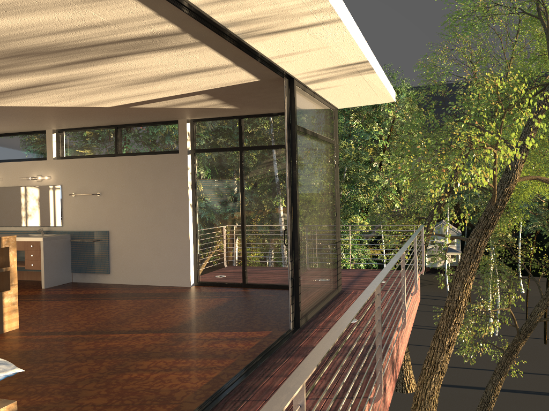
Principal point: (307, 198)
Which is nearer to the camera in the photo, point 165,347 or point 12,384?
point 12,384

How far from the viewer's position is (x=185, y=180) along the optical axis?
22.9 feet

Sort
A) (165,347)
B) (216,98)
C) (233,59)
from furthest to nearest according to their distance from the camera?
(216,98) → (165,347) → (233,59)

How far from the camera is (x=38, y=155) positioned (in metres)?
7.87

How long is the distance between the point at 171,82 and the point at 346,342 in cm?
279

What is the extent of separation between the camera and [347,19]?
3.75 metres

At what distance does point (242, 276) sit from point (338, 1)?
4.42 m

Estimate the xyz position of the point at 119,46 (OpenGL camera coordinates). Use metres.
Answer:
(-1.30, 1.05, -3.27)

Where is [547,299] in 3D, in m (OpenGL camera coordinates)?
(6.75, -2.87, -13.37)

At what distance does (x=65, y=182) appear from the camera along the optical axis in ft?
25.0

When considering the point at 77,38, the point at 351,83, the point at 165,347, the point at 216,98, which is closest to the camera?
the point at 77,38

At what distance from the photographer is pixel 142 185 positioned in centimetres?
719

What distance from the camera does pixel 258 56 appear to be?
391 centimetres

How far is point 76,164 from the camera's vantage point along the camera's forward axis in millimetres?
7546

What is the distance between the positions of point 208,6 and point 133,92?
5.63ft

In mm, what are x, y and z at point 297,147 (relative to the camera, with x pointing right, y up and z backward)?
(-103, 508, -4714)

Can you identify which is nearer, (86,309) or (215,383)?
(215,383)

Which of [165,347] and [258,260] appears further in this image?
[258,260]

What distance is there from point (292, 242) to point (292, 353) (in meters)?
1.15

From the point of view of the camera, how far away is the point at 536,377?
29259 mm

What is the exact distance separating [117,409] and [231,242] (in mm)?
3953

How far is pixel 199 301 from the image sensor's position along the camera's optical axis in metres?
6.04

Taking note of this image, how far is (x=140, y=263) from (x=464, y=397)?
938 inches
